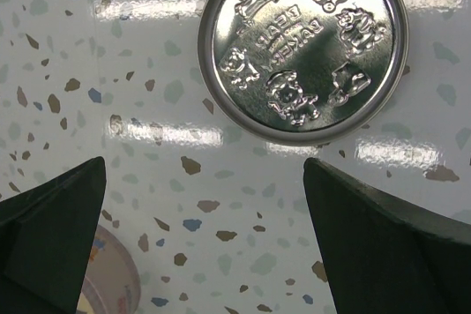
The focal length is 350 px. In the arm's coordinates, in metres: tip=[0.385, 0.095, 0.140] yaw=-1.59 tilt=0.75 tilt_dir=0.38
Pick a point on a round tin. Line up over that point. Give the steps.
Round tin: pixel (302, 33)
Where the gripper would land: (261, 117)
Error right in the picture ≈ 0.028 m
Error up in the picture ≈ 0.062 m
Picture right, in the arm's axes = (cos(yaw), sin(yaw)) = (cos(-1.59), sin(-1.59)) = (-0.019, -1.000)
Picture up, in the arm's axes = (-sin(yaw), cos(yaw)) = (1.000, -0.019)
Move = error right × picture right + error up × picture up = 0.028 × (-0.019, -1.000) + 0.062 × (1.000, -0.019) = (0.061, -0.029) m
Goal = tip + move = (0.385, 0.095) + (0.061, -0.029) = (0.446, 0.066) m
Distance to move = √(0.061² + (-0.029)²) = 0.068 m
Lined up before the move (within 0.02 m)? 0.068 ≥ 0.02, so no
